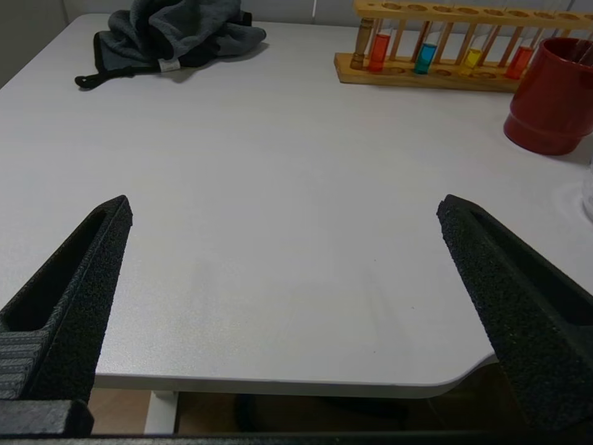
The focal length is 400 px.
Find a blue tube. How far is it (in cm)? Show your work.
Location: (428, 48)
Edge pixels: (419, 73), (430, 44)
Apparent span = √((430 - 419)² + (73 - 44)²) = 31 px
True span ≈ 3.7 cm
Depth = focal length × true span / apparent span = 400 × 3.7 / 31 = 47.7 cm
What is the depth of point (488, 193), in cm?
34.1
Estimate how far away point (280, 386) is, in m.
0.224
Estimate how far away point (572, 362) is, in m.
0.071
